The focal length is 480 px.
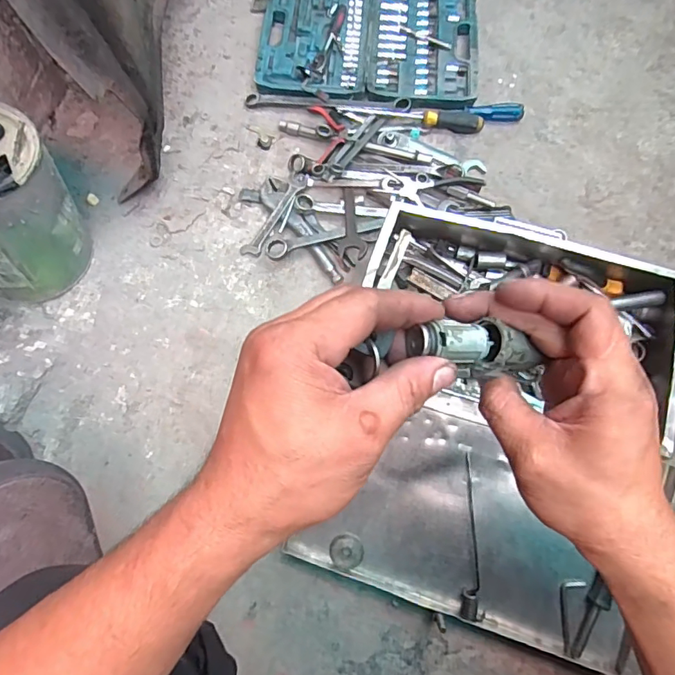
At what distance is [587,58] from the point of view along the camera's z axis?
0.943m

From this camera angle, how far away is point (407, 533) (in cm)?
58.1

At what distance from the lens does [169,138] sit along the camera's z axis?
824mm

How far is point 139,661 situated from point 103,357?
0.541 metres

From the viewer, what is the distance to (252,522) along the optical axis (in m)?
0.190

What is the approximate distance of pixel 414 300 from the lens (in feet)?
0.724

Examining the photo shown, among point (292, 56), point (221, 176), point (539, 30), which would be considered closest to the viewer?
point (221, 176)

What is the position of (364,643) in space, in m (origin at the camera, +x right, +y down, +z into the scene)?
(0.032, 0.363, 0.571)

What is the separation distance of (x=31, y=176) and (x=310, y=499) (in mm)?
548

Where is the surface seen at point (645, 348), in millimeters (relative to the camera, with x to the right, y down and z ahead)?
(417, 15, 659)

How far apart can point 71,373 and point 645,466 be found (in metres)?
0.653

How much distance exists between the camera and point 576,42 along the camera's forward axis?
961 millimetres

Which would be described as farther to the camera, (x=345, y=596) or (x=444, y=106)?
(x=444, y=106)

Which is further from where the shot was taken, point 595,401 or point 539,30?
point 539,30

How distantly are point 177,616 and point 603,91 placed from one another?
1088 mm

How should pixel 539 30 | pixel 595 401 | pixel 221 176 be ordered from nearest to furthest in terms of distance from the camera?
1. pixel 595 401
2. pixel 221 176
3. pixel 539 30

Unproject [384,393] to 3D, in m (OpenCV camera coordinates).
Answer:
(0.020, 0.024, 0.208)

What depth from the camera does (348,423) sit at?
0.194 meters

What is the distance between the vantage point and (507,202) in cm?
80.1

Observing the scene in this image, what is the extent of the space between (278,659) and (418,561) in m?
0.200

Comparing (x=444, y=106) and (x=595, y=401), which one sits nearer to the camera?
(x=595, y=401)

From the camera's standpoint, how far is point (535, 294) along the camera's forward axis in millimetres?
234

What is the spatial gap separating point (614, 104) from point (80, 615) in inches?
43.04
